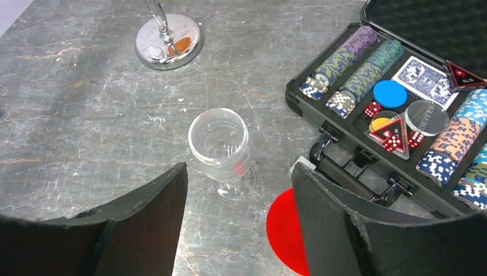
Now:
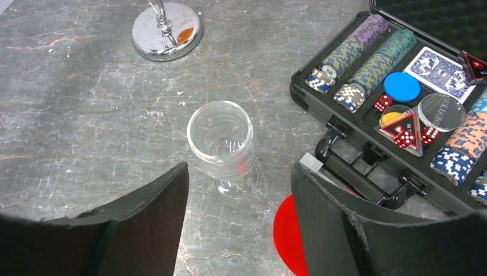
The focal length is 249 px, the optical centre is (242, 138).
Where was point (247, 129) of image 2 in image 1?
[243, 133]
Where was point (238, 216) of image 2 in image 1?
[236, 216]
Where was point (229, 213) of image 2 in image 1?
[227, 213]
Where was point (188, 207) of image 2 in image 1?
[188, 207]
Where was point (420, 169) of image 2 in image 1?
[406, 171]
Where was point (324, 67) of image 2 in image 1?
[317, 75]
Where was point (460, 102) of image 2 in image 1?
[444, 108]
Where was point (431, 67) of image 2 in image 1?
[417, 75]
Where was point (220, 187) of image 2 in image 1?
[219, 189]
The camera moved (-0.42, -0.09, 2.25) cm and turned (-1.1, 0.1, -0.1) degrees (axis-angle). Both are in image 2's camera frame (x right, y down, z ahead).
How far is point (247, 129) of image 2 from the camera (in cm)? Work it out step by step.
Match in image 1: (243, 133)
Lens distortion: small
Without the rotation = (243, 133) rotated by (1.1, -0.1, 0.1) degrees = (243, 128)
Shift in x = 243 - 247 = -4 px, too small to triangulate
Estimated depth ≈ 22.4 cm
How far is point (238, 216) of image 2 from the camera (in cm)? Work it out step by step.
Match in image 1: (236, 216)
Lens distortion: small
Without the rotation = (236, 216) rotated by (1.1, -0.1, 0.1) degrees = (235, 211)
Shift in y = 211 - 216 = -5 px, too small to triangulate
Estimated depth ≈ 36.5 cm
